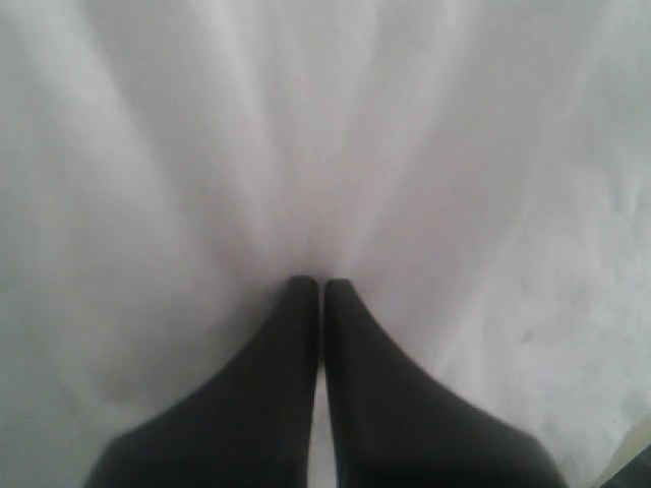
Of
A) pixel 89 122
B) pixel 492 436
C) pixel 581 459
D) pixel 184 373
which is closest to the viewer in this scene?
pixel 492 436

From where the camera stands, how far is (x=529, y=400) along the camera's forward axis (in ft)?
0.587

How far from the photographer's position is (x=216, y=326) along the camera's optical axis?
124 mm

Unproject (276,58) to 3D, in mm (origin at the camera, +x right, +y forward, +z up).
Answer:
(-10, 106, 34)

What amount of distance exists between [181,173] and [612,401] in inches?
7.50

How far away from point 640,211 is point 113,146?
0.531 feet

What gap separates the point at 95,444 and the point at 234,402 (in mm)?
66

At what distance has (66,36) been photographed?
0.089 m

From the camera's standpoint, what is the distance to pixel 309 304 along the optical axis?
120mm

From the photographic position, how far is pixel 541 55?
13.0cm

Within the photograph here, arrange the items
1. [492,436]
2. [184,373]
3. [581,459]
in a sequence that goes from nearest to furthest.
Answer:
[492,436] → [184,373] → [581,459]

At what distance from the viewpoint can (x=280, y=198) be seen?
11.9 centimetres

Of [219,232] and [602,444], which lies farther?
[602,444]

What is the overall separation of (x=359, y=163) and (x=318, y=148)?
1.1 cm

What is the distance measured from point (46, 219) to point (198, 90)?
39 millimetres

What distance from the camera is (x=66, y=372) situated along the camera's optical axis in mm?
113

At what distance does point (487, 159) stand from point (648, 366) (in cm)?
13.3

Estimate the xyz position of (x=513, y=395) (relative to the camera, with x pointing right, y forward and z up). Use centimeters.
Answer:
(6.5, 17.4, -6.0)

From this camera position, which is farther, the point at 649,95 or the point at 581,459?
the point at 581,459

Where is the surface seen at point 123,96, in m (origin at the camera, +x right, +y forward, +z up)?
(-0.038, 0.097, 0.024)

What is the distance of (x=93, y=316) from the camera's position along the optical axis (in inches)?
4.38

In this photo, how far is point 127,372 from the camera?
0.119 meters

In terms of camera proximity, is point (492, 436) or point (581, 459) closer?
point (492, 436)
